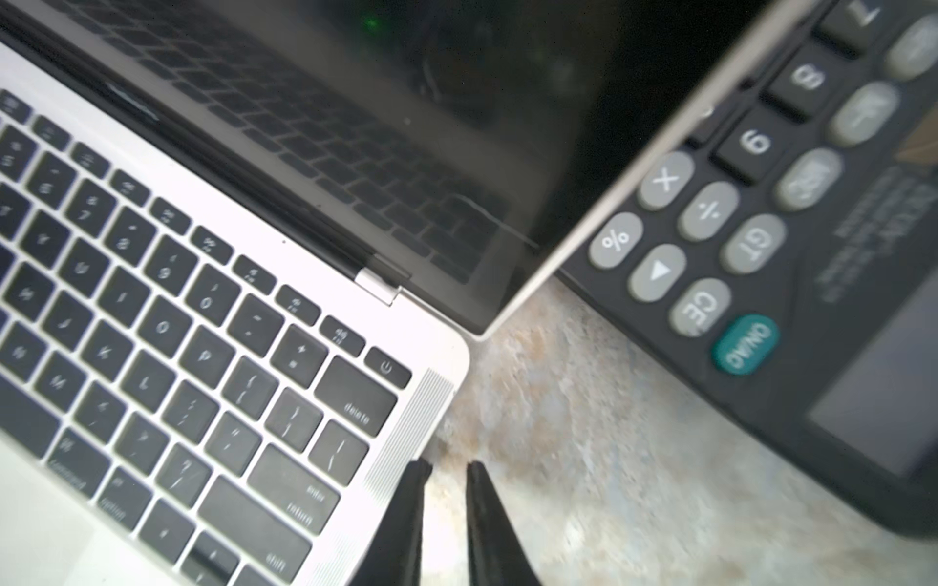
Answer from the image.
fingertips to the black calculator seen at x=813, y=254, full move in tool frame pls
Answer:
right 98 mm, up 57 mm, forward 22 mm
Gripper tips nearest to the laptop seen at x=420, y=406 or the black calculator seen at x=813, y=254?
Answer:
laptop
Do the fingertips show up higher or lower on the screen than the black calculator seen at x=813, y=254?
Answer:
lower
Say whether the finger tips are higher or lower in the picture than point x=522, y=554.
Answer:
higher
